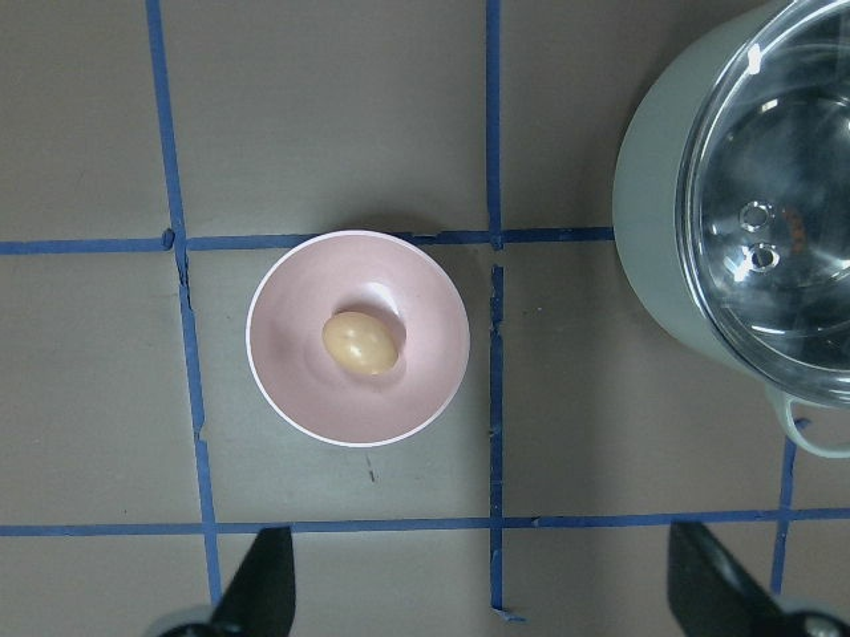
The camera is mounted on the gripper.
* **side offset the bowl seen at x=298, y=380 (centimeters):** left 10.8
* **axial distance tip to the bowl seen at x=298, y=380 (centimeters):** 28.8
